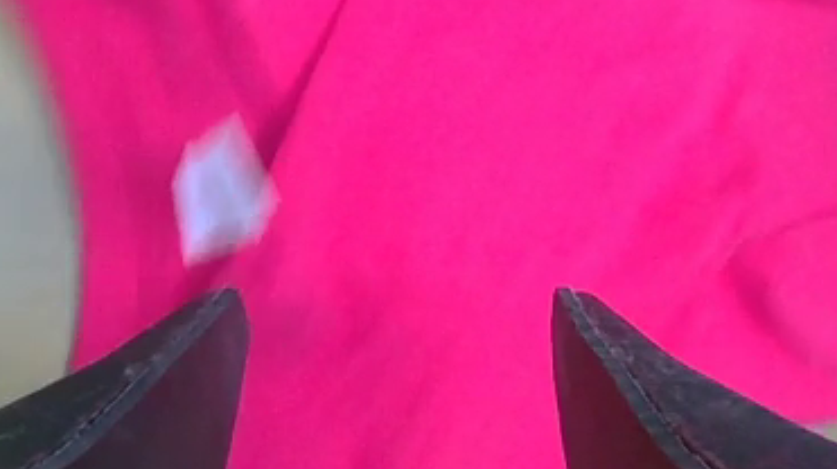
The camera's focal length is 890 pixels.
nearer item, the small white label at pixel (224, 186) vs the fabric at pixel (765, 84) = small white label
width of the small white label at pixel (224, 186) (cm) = 2.7
